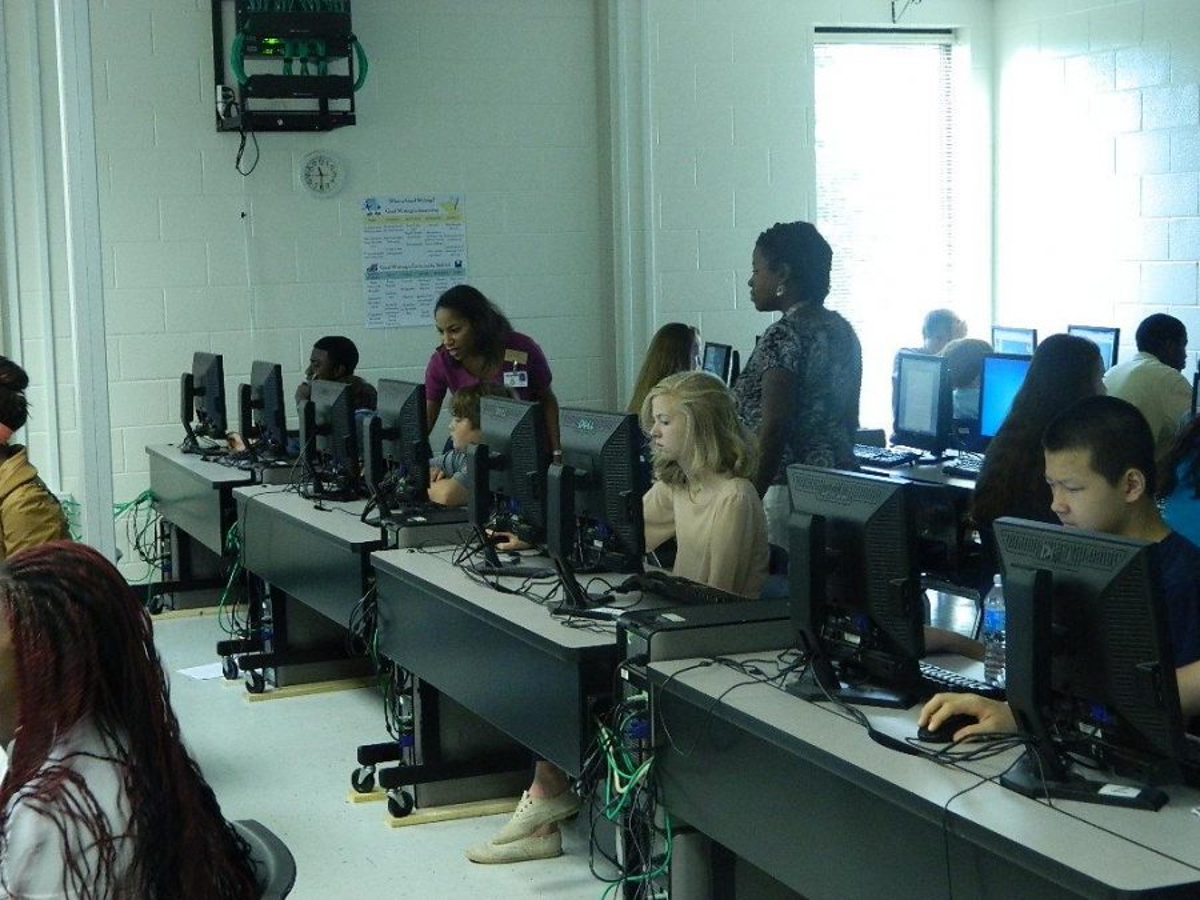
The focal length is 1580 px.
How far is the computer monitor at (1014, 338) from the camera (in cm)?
742.6
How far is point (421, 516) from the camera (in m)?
4.527
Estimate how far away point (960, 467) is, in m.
6.137
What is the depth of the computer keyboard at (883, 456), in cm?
645.3
